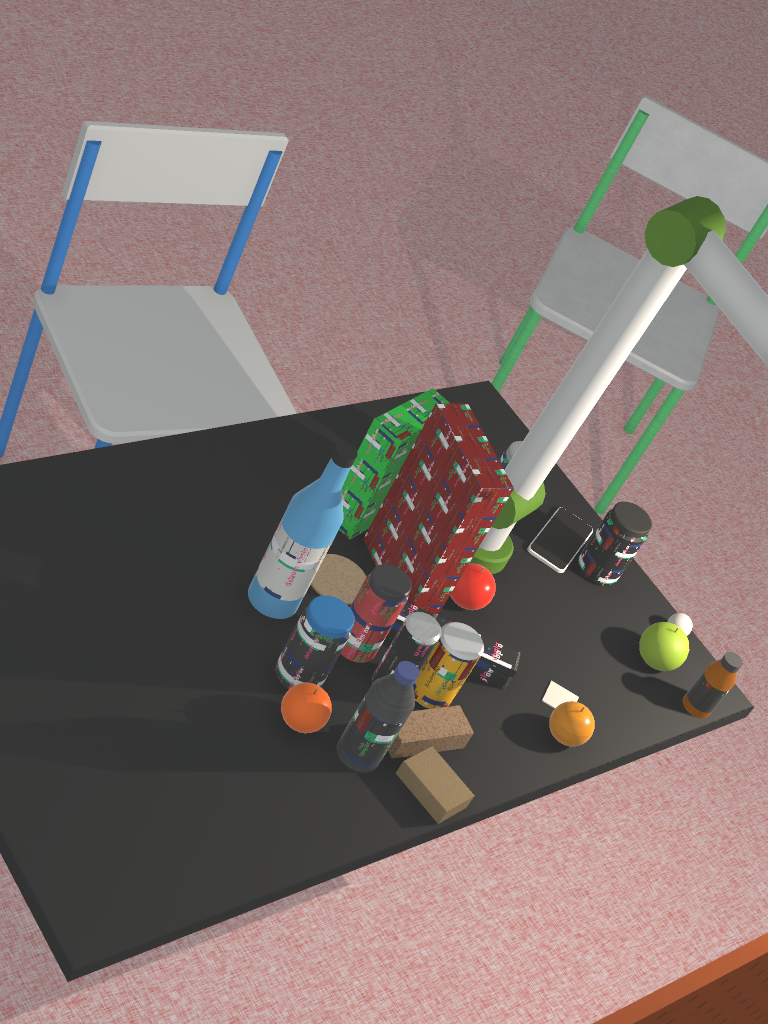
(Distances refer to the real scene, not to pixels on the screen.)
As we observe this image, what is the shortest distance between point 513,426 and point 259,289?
1.62 meters

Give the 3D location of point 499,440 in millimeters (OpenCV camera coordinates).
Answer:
(196, -121, 2864)

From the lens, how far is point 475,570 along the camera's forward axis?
2.51 m

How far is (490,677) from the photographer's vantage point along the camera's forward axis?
244.5cm

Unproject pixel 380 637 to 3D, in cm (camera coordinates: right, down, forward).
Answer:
(-0.5, 17.4, 234.6)

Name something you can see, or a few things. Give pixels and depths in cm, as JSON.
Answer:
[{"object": "jar", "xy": [614, 543], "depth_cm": 263.3}, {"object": "can", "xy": [448, 665], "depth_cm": 230.8}]

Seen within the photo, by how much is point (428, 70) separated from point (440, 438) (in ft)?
11.32

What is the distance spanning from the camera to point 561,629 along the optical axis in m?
2.59

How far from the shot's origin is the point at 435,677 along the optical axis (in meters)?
2.33

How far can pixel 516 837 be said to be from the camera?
134.36 inches

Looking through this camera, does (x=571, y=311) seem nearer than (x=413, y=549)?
No

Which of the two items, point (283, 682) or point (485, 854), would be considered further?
point (485, 854)

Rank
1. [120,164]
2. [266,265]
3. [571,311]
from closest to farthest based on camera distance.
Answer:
[120,164]
[571,311]
[266,265]

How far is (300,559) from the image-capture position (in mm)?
2301

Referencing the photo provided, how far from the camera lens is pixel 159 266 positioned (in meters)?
4.28

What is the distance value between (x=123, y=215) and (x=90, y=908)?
273.0cm

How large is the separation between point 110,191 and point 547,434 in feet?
3.86

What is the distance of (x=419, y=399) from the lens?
250.4cm
